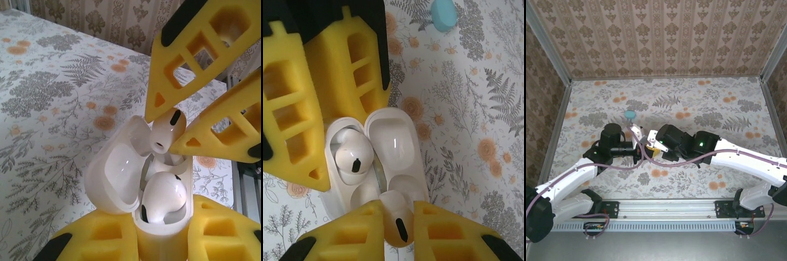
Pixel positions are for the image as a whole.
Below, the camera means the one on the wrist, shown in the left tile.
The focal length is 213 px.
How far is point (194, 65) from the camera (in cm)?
7.6
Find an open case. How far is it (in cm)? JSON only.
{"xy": [109, 174], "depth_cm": 6.9}
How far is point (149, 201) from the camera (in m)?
0.071
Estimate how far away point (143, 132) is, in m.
0.103
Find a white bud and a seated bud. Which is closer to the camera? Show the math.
White bud: at (166, 130), depth ≈ 9.2 cm
Seated bud: at (161, 199), depth ≈ 7.0 cm
Compare the depths: 7.0 < 9.2
Answer: seated bud
